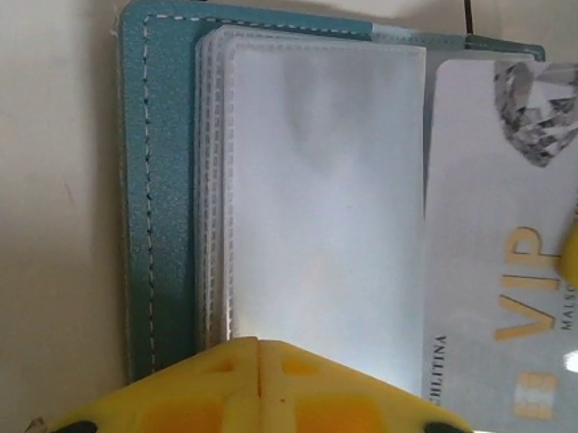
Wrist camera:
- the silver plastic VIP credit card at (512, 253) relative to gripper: 2.3 inches right, 0.1 inches up and 1.2 inches forward
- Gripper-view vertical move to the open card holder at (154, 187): up
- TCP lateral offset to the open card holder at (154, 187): 0.6 inches left
